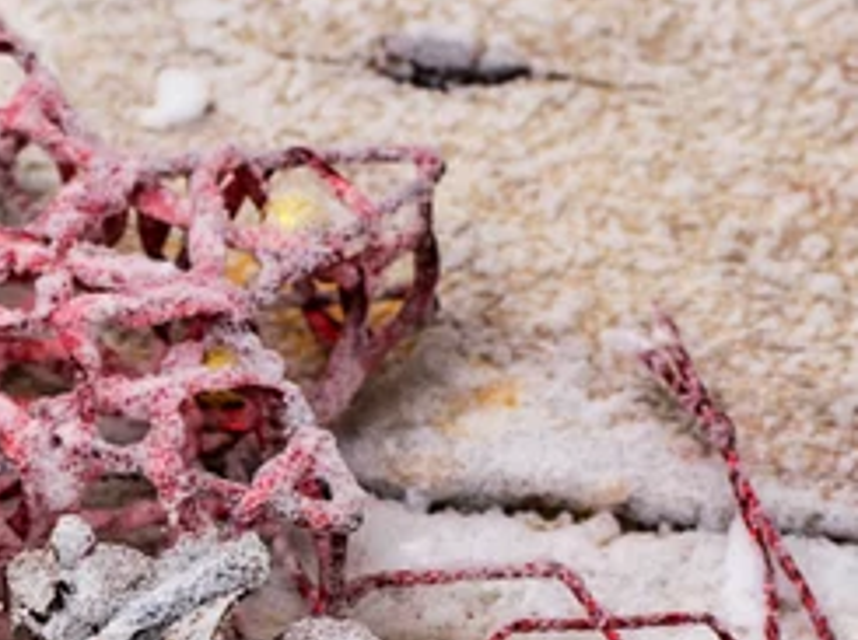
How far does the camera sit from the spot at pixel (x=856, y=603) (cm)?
35.5

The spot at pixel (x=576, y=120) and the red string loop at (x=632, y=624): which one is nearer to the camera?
red string loop at (x=632, y=624)

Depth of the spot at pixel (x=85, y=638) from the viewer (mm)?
296

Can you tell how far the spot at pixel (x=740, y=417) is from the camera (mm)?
369

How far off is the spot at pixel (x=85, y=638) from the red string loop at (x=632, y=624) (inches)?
2.6

